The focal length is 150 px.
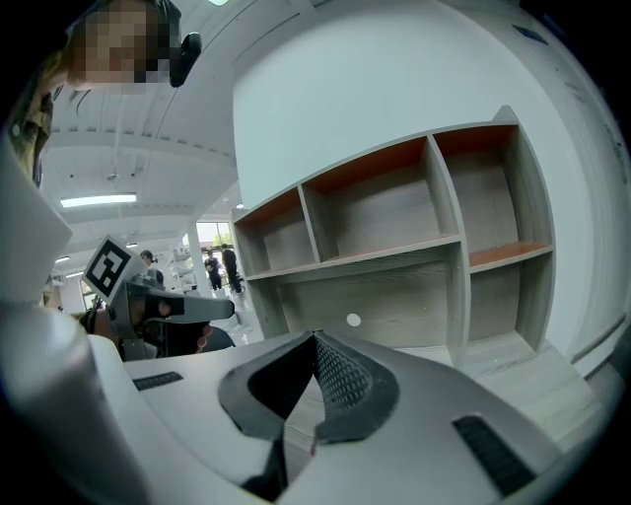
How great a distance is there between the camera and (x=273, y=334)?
21.47 inches

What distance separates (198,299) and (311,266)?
0.838 feet

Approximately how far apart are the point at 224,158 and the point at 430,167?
267.7cm

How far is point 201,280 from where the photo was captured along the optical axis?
3.059 meters

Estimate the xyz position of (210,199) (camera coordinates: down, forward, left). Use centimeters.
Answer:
(-119.0, 266.3, 223.3)

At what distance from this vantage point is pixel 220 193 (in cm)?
252.9

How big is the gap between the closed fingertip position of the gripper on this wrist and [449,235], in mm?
321

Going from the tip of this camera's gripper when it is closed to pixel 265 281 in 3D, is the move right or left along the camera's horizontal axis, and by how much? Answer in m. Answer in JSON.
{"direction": "left", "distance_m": 0.194}

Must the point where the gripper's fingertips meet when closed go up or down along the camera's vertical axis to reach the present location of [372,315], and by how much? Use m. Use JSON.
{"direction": "down", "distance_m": 0.139}

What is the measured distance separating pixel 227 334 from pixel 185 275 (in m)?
3.462

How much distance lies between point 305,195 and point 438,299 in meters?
0.462

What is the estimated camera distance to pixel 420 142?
227 millimetres

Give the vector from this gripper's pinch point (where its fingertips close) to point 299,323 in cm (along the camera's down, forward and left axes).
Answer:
(23.0, 48.7, 6.3)

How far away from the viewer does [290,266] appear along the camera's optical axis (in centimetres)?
56.4

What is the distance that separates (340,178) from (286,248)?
0.321 metres

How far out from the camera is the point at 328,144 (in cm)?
42.0

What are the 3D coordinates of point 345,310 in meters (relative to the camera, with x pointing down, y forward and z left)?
(0.186, 0.487, -0.102)

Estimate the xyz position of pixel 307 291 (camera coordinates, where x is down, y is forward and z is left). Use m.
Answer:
(0.134, 0.548, 0.033)

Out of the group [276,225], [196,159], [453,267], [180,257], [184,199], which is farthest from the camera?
[180,257]

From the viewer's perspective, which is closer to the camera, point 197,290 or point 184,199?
point 184,199

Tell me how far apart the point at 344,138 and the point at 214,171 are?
2600mm

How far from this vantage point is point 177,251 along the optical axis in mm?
3075

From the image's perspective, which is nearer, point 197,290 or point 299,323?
point 299,323

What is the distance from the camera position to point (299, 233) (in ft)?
1.731

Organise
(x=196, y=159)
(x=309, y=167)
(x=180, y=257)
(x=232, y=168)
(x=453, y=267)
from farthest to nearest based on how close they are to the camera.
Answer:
(x=180, y=257)
(x=232, y=168)
(x=196, y=159)
(x=309, y=167)
(x=453, y=267)

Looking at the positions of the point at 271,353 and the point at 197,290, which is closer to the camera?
the point at 271,353

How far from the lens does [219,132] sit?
1.405 metres
